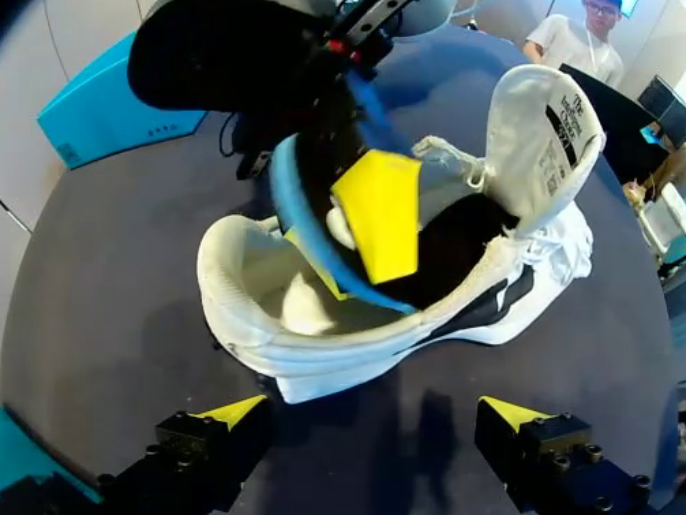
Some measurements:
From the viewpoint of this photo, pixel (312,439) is 16.0 cm away.
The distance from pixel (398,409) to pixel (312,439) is 6.1 cm.
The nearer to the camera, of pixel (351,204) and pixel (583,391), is pixel (351,204).
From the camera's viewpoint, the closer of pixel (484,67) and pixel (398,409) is pixel (398,409).
